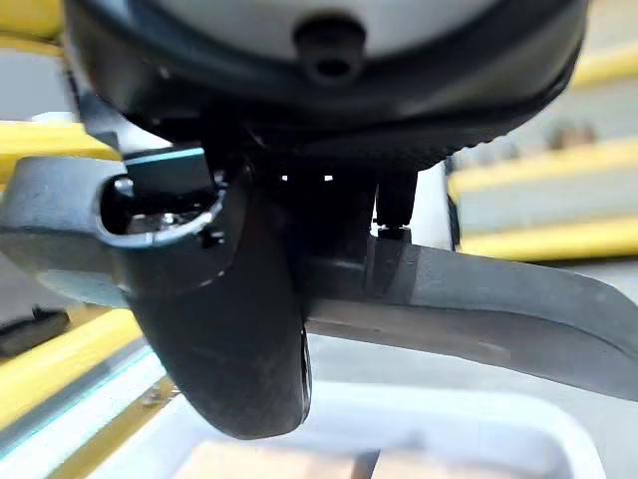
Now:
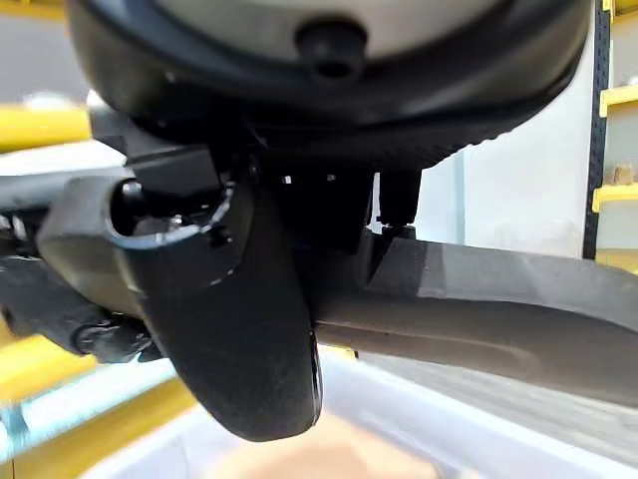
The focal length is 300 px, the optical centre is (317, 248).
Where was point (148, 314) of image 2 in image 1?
on the gripper
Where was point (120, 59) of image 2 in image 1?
on the gripper
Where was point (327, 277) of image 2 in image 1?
moved
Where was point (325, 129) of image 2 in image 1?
on the gripper
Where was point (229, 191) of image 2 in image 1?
moved
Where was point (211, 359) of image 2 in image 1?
on the gripper
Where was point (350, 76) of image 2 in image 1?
on the gripper
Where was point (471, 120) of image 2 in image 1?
on the gripper
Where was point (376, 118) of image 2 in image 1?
on the gripper
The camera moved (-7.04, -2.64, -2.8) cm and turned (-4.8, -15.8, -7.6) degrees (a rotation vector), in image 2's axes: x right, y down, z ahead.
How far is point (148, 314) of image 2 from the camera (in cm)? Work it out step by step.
Match in image 1: it moves with the camera, so can't triangulate
Estimated depth ≈ 7.2 cm
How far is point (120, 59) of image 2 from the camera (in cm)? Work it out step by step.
Match in image 1: it moves with the camera, so can't triangulate
Estimated depth ≈ 5.1 cm
